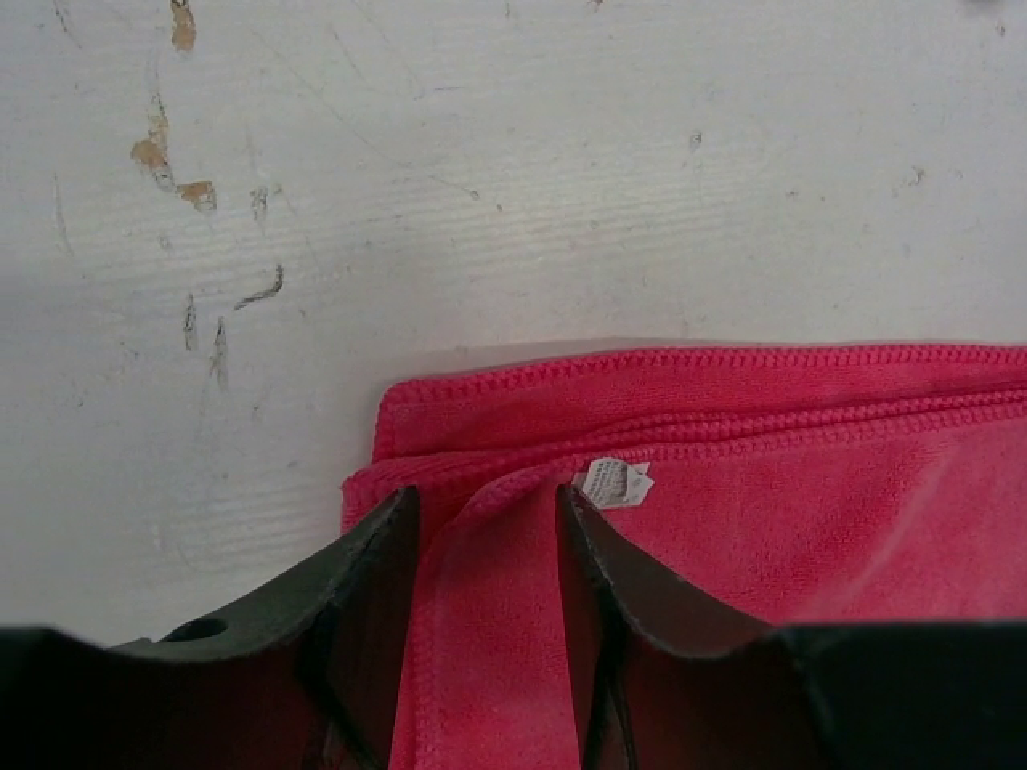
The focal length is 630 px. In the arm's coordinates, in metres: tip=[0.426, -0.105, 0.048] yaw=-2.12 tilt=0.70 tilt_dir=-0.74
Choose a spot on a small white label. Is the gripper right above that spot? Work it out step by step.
Small white label: at (615, 482)
Going straight down, the gripper lands at: (480, 470)
Offset right in the picture ≈ 0.037 m
Offset up in the picture ≈ -0.004 m
Picture right, in the arm's axes = (cos(yaw), sin(yaw)) = (cos(-2.12), sin(-2.12)) = (-0.522, -0.853)
Picture up, in the arm's axes = (-sin(yaw), cos(yaw)) = (0.853, -0.522)
Move = offset right × picture right + offset up × picture up = 0.037 × (-0.522, -0.853) + (-0.004) × (0.853, -0.522) = (-0.023, -0.029) m
Goal = tip + move = (0.426, -0.105) + (-0.023, -0.029) = (0.403, -0.134) m
Distance to move = √((-0.023)² + (-0.029)²) = 0.037 m
Lined up (within 0.02 m)? 0.037 ≥ 0.02, so no
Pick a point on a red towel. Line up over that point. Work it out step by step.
Red towel: at (836, 482)
Going straight down, the gripper lands at: (480, 470)
Offset right in the picture ≈ 0.112 m
Offset up in the picture ≈ -0.011 m
Picture right, in the arm's axes = (cos(yaw), sin(yaw)) = (cos(-2.12), sin(-2.12)) = (-0.522, -0.853)
Picture up, in the arm's axes = (-sin(yaw), cos(yaw)) = (0.853, -0.522)
Move = offset right × picture right + offset up × picture up = 0.112 × (-0.522, -0.853) + (-0.011) × (0.853, -0.522) = (-0.068, -0.090) m
Goal = tip + move = (0.426, -0.105) + (-0.068, -0.090) = (0.358, -0.195) m
Distance to move = √((-0.068)² + (-0.090)²) = 0.113 m
Lined up to begin with (within 0.02 m)? 0.113 ≥ 0.02, so no
